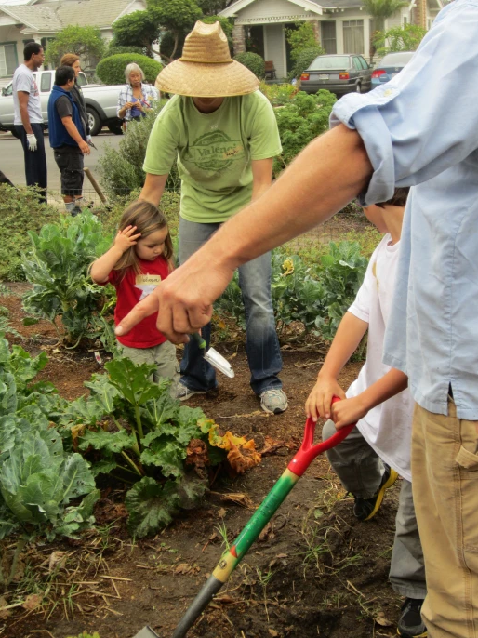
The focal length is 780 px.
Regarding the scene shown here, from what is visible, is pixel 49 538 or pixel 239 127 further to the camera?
pixel 239 127

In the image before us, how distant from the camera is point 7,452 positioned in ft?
8.67

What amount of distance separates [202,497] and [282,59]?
4299 centimetres

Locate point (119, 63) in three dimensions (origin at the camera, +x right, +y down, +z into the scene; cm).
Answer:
(-493, -1052, 3213)

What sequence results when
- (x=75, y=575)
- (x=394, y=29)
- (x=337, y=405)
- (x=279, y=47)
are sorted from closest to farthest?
1. (x=337, y=405)
2. (x=75, y=575)
3. (x=394, y=29)
4. (x=279, y=47)

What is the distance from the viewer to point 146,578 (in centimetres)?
280

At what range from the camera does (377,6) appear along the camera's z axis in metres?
38.5

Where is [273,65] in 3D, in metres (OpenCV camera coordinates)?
(1.93, -14.02, 43.13)

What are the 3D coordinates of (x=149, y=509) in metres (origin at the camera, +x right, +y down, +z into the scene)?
(-0.35, 0.74, 3.04)

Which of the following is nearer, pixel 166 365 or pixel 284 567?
pixel 284 567

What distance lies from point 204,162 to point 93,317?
55.8 inches

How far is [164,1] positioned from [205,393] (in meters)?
38.0

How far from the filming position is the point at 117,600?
8.78ft

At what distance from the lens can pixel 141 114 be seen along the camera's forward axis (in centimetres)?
1067

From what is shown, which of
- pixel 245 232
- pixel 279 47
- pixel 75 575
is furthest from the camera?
pixel 279 47

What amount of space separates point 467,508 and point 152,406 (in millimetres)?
1823

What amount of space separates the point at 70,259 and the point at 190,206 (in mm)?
939

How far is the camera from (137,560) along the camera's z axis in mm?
2904

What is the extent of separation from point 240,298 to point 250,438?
1.30m

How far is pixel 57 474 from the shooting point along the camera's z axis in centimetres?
256

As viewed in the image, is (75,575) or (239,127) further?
(239,127)

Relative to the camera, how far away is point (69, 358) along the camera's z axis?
16.2 feet

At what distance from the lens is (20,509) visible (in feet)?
8.12
